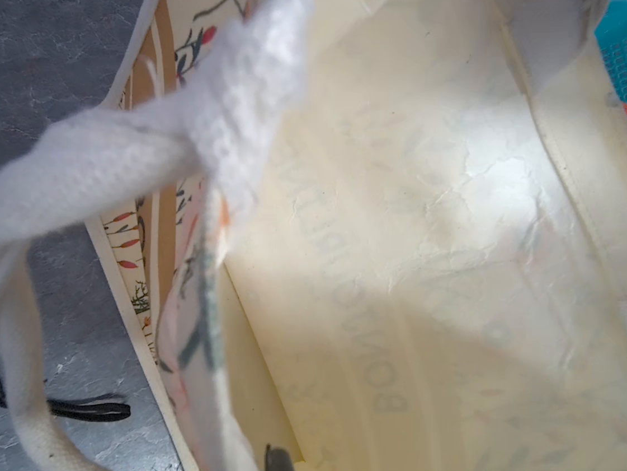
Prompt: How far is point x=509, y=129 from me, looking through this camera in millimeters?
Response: 245 mm

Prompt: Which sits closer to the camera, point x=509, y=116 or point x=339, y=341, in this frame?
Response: Point x=509, y=116

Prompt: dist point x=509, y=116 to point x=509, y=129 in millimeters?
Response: 6 mm

